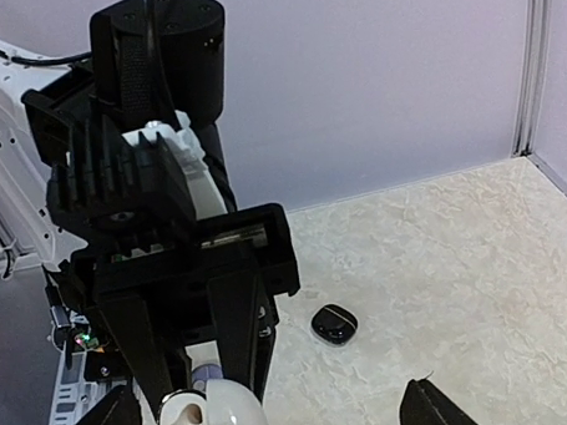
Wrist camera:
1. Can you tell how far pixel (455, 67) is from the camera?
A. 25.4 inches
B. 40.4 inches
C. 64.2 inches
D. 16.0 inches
A
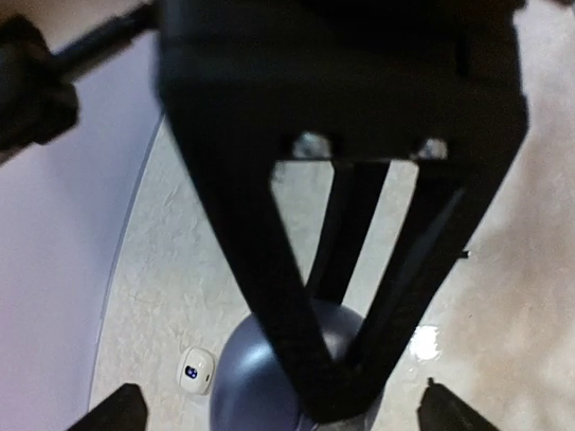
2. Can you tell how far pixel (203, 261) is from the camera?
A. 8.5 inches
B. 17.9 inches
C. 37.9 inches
B
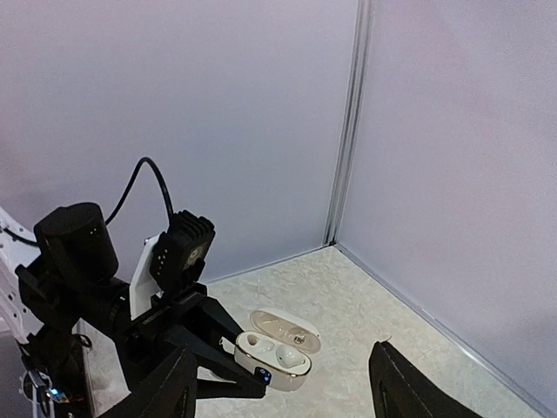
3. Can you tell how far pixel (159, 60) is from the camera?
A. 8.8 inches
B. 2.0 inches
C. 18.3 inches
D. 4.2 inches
C
